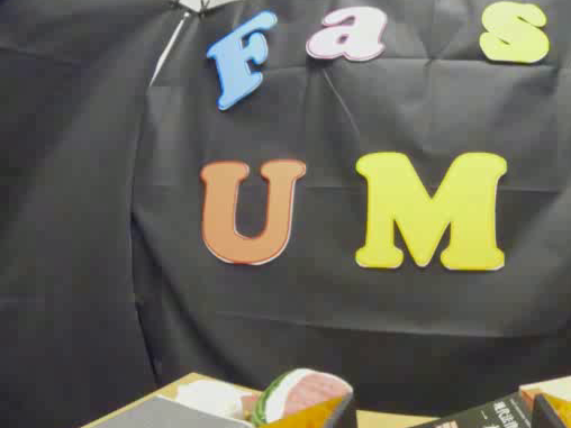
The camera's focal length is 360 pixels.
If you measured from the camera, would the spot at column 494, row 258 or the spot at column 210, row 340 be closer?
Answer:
The spot at column 494, row 258.
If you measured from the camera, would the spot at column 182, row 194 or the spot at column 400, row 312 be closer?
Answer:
The spot at column 400, row 312.
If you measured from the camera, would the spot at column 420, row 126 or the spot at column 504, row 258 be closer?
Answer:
The spot at column 504, row 258.
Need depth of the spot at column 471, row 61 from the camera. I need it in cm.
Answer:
77.2 centimetres.
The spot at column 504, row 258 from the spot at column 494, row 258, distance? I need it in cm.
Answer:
2.4 centimetres.
